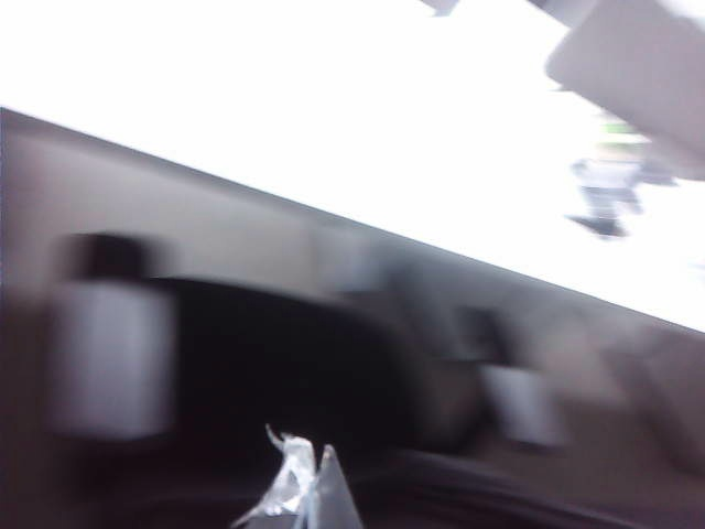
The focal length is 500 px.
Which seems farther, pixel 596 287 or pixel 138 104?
pixel 596 287

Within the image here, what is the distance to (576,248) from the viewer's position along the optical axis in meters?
0.87

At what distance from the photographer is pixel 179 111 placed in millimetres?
526

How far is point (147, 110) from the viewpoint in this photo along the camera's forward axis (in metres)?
0.50

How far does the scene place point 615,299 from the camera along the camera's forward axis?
834 millimetres

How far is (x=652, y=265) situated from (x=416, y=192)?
24.65 inches

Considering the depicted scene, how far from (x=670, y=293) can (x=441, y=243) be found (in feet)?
2.01

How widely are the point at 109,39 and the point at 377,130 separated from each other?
35.6cm

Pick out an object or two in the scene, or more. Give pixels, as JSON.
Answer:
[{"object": "grey panel", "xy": [639, 67]}]

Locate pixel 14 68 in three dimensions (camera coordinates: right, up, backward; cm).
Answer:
(-30.6, 17.4, -44.1)

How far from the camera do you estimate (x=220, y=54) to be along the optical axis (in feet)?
2.06

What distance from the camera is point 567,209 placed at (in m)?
0.96

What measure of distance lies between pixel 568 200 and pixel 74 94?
0.85 meters

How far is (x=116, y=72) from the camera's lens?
509 millimetres

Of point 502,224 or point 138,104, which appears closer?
point 138,104

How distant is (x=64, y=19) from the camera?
0.51m

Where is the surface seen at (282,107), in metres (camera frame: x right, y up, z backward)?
(-0.101, 0.201, -0.635)
